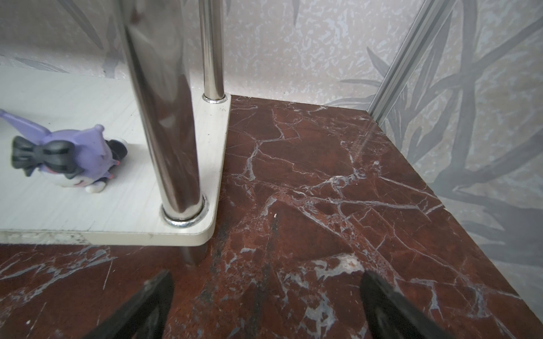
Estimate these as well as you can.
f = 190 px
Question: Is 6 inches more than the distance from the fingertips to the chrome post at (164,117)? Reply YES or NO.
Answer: YES

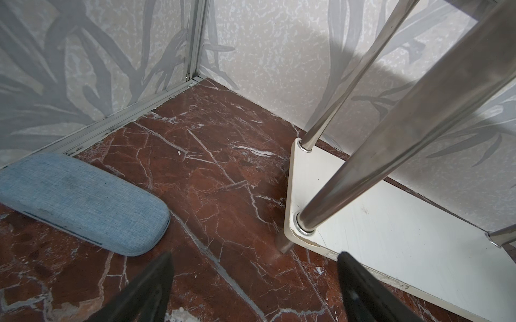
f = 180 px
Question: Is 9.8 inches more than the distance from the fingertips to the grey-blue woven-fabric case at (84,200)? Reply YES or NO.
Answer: YES

